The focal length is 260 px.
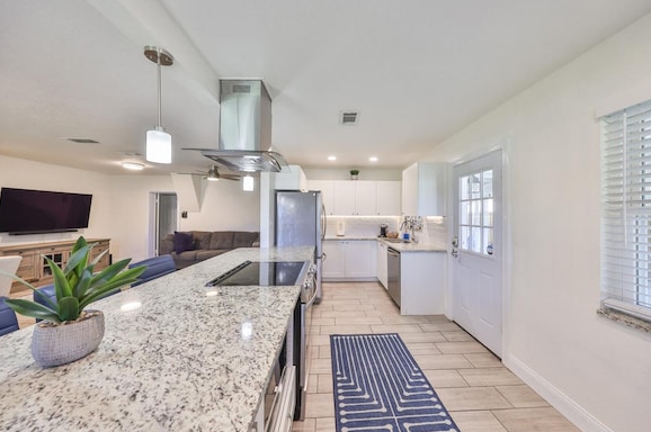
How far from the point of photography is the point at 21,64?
5.89 feet

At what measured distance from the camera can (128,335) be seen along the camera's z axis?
104cm

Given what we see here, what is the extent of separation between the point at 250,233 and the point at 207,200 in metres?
1.46

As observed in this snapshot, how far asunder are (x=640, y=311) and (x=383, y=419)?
5.18 ft

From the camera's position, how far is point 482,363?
2331 mm

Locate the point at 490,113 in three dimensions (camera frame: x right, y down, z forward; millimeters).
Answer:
(1626, -1012, 2489)

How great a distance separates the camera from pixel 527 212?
6.63ft

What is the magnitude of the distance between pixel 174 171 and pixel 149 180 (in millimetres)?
1033

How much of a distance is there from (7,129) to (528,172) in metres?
5.49

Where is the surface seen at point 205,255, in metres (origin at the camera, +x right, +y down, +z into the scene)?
(-2.60, 0.87, 5.86)

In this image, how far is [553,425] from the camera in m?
1.65

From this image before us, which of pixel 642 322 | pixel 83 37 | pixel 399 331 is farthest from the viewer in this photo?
pixel 399 331

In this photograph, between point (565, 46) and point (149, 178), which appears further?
point (149, 178)

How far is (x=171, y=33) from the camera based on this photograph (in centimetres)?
144

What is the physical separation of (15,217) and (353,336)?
20.0 feet

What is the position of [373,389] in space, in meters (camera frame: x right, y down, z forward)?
(0.38, 1.34, 2.04)

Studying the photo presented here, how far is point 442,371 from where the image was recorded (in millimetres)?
2243

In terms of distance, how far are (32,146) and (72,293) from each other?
4.83 metres

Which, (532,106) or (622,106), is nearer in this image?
(622,106)

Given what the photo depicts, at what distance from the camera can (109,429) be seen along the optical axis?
59 centimetres

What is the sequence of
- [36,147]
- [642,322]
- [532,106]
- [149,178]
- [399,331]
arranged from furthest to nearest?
[149,178], [36,147], [399,331], [532,106], [642,322]

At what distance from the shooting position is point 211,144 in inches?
148

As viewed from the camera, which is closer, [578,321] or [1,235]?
[578,321]
